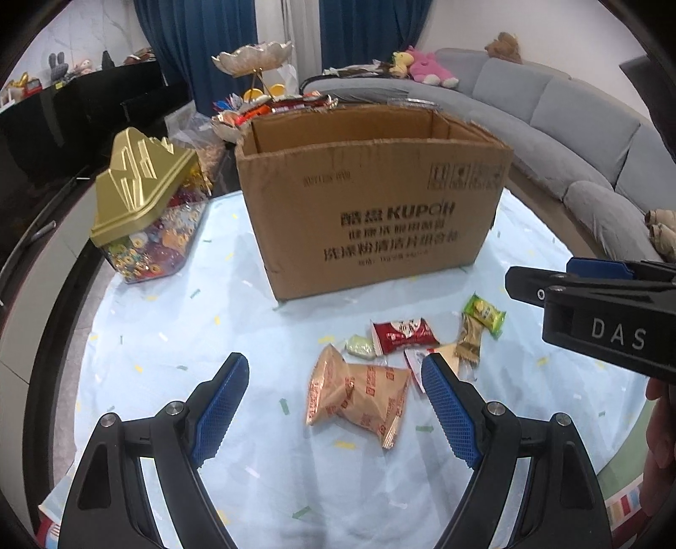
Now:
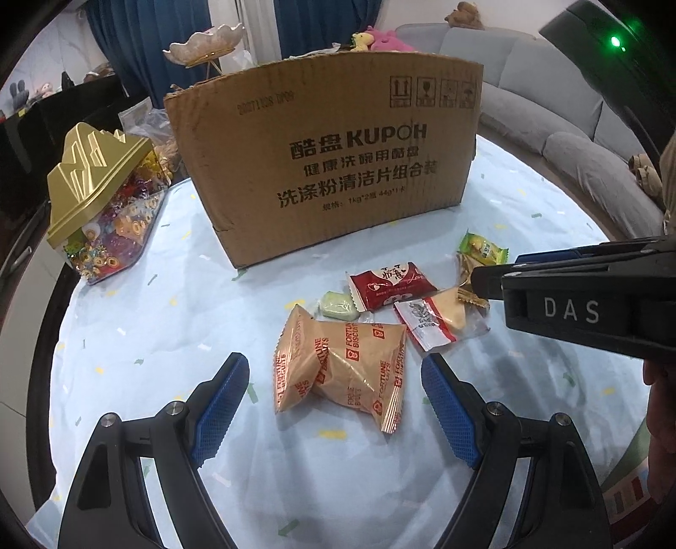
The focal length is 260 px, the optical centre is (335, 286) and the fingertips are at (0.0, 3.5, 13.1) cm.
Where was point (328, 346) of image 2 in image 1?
[354, 383]
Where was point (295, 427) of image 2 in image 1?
[318, 437]
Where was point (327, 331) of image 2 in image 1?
[353, 371]
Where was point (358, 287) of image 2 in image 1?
[378, 334]
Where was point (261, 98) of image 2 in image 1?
[323, 174]
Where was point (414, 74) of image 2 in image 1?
[452, 161]
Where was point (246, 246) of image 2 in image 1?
[289, 285]
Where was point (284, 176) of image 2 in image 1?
[332, 237]
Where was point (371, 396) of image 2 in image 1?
[378, 421]
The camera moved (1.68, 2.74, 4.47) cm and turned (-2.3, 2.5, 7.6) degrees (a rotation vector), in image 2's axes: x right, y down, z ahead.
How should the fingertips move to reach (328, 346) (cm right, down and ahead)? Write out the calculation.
In image 1: (354, 383)
Lens distortion: too large to triangulate
Depth: about 12.2 cm
Right of the camera = (x - centre x) * depth / focal length = (328 - 335) * 12.2 / 260 = -0.3 cm
Down from the camera = (y - centre y) * depth / focal length = (346 - 286) * 12.2 / 260 = 2.8 cm
Offset = (right, down, depth) - fingertips = (-0.3, 2.8, 12.2) - (0.0, 3.5, 13.1) = (-0.3, -0.7, -0.9) cm
Between the fingers? yes
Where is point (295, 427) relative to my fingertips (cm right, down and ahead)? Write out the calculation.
In image 1: (318, 437)
Lens distortion: too large to triangulate
Depth: about 13.5 cm
Right of the camera: about -2.3 cm
Down from the camera: about 8.2 cm
Offset = (right, down, depth) - fingertips = (-2.3, 8.2, 13.5) - (0.0, 3.5, 13.1) = (-2.3, 4.7, 0.4) cm
Between the fingers? no
